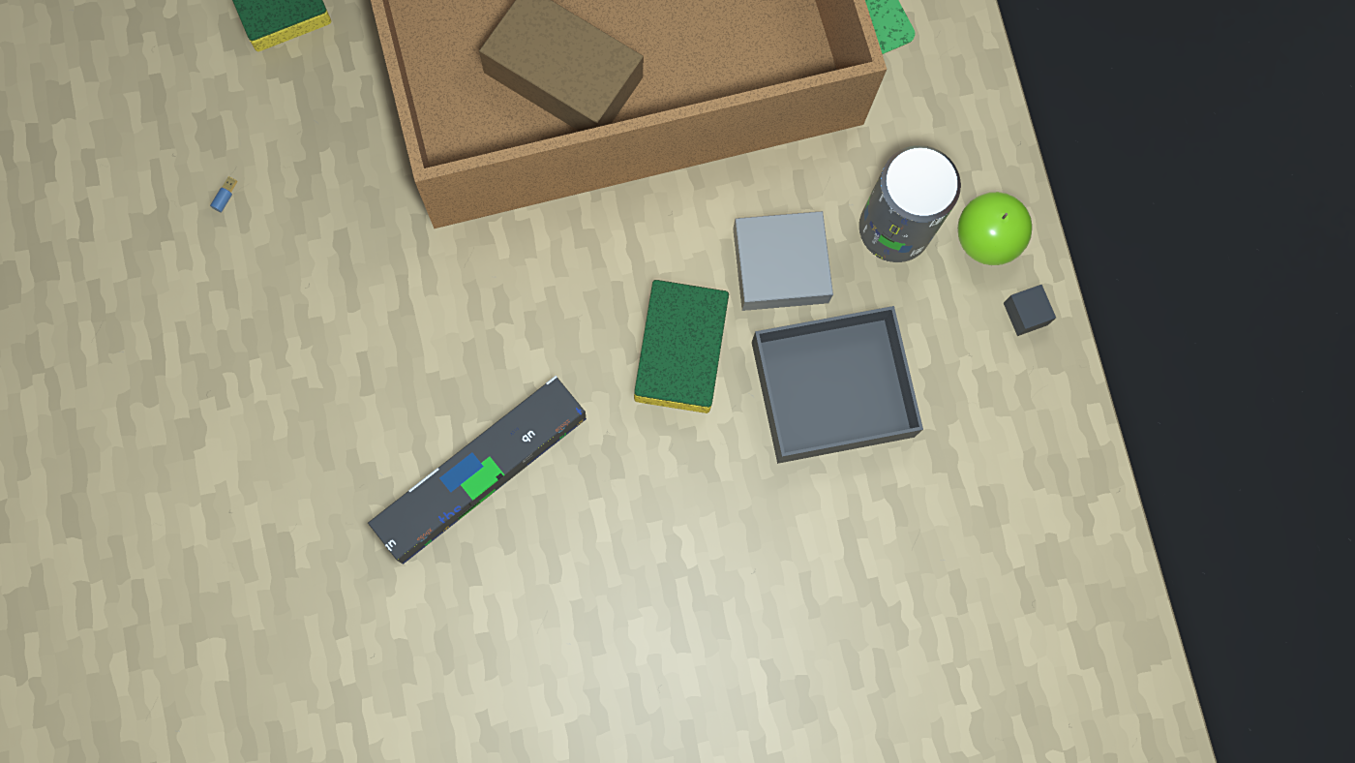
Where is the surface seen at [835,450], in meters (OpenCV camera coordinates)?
(0.136, 0.059, 1.247)

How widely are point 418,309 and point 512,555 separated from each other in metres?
0.232

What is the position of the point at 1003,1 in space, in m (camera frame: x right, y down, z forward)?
(0.464, -0.541, 2.065)

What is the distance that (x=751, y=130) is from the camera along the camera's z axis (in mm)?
1260

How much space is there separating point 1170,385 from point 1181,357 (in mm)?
43

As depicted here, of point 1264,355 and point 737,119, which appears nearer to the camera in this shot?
point 737,119

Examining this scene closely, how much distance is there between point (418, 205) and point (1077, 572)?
659 millimetres

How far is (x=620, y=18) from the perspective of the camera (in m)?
1.334

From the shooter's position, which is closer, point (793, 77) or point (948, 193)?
point (948, 193)

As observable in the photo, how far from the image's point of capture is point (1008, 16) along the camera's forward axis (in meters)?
2.060

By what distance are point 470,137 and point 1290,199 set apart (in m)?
1.260

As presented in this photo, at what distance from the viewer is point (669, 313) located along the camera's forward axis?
4.083 feet

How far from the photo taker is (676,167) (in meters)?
1.299

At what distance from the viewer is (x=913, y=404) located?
1233 millimetres

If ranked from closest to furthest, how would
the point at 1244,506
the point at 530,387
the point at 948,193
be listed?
the point at 948,193, the point at 530,387, the point at 1244,506

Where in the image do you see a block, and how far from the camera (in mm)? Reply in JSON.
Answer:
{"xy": [1029, 310], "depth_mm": 1264}

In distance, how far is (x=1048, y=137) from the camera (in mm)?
2023

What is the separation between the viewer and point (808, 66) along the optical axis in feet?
4.365

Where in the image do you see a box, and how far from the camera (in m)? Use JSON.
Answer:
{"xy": [477, 471], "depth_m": 1.205}
